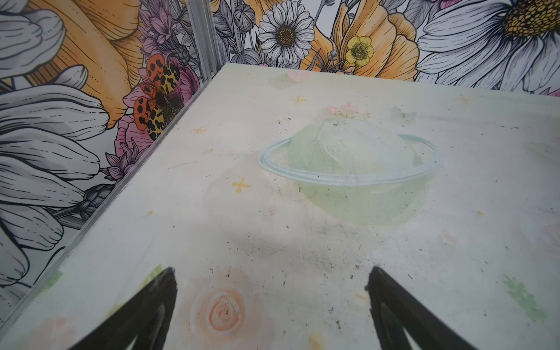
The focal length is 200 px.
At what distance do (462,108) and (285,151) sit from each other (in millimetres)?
355

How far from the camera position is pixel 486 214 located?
23.6 cm

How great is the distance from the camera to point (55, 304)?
0.590 ft

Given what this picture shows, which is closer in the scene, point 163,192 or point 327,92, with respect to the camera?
point 163,192

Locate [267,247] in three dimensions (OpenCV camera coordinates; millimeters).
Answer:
(-7, 79, 212)

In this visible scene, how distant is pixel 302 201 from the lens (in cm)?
24.8

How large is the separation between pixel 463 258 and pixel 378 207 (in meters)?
0.09

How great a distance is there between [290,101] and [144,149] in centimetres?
28.9

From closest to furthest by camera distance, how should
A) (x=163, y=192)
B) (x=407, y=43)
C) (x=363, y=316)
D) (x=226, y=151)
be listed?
1. (x=363, y=316)
2. (x=163, y=192)
3. (x=226, y=151)
4. (x=407, y=43)

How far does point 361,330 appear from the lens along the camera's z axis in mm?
169

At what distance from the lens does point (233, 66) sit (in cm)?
48.7

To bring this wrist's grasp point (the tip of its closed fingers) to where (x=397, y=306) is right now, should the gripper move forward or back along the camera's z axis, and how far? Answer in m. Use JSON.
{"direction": "back", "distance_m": 0.018}

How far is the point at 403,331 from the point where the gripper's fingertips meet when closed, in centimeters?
5.7

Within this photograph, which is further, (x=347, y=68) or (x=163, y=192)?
(x=347, y=68)

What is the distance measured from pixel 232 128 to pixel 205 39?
28.7 cm

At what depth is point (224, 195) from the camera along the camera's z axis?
0.25 meters

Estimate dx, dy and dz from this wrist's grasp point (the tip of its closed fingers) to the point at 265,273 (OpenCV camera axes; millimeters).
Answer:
(-8, 46, 102)

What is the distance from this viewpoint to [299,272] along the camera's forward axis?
19.6 centimetres

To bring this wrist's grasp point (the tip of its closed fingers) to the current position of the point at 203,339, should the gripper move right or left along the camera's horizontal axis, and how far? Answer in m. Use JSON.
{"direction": "left", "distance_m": 0.059}

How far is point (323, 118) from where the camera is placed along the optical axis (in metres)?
0.36

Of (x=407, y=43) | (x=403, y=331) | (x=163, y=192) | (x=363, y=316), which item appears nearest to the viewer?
(x=403, y=331)

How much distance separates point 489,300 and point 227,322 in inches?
9.46

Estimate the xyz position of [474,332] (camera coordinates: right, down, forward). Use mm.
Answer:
(171, 130, 168)

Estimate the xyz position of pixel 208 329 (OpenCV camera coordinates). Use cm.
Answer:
(-5.6, 12.9, 16.9)

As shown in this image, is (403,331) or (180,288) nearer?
(403,331)

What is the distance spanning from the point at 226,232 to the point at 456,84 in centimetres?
56.4

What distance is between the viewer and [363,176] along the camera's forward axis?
0.895 feet
